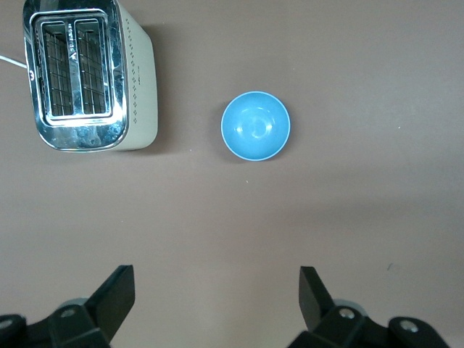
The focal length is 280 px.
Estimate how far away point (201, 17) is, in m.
0.581
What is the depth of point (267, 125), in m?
0.586
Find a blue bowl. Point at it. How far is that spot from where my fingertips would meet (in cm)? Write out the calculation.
Where the fingertips would meet: pixel (216, 283), depth ≈ 16.4 cm
Blue bowl: pixel (255, 125), depth ≈ 58.9 cm
Forward = object depth - fingertip depth = 58.9 - 16.4 = 42.5 cm
Right of the fingertips ≈ 5.5 cm
Down from the fingertips ≈ -17.1 cm
Distance = √(forward² + right² + down²) = √(42.5² + 5.5² + (-17.1)²) = 46.1 cm
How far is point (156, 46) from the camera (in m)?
0.591
